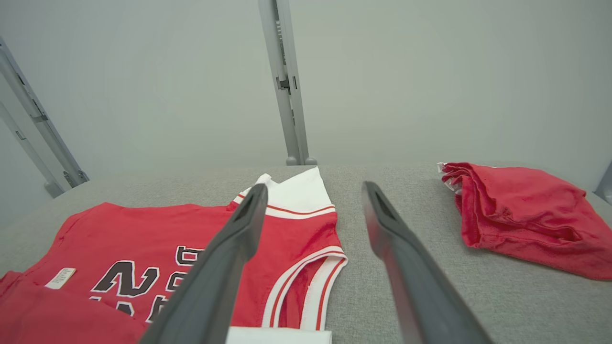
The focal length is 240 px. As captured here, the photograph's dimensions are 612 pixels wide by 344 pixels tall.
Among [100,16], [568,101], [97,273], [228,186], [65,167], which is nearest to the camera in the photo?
[97,273]

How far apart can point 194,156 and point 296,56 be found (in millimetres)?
540

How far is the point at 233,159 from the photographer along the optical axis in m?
0.881

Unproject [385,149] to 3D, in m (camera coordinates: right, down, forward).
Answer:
(0.249, -0.070, 0.737)

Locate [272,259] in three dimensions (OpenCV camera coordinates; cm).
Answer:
(-3.8, 10.0, 27.1)

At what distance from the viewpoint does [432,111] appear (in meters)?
0.654

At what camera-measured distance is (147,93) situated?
0.804 meters

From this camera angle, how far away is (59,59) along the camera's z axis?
2.603 ft

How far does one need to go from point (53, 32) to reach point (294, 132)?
89.0 centimetres

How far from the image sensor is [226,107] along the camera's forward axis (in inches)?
30.78

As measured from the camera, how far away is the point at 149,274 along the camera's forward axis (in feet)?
0.916

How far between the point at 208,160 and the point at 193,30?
0.434 m

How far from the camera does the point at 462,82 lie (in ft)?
1.988

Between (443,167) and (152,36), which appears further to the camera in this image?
(152,36)

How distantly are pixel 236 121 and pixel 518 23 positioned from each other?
798mm

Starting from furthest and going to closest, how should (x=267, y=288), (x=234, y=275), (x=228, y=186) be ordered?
1. (x=228, y=186)
2. (x=267, y=288)
3. (x=234, y=275)

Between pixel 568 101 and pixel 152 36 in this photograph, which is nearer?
pixel 568 101

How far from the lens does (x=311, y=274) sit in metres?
0.249

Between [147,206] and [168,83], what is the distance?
534mm

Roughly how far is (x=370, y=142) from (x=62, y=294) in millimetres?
720

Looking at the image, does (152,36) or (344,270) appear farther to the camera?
(152,36)

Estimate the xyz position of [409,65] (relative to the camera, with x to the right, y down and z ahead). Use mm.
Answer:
(270, -277, 608)

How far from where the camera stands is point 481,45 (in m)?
0.558
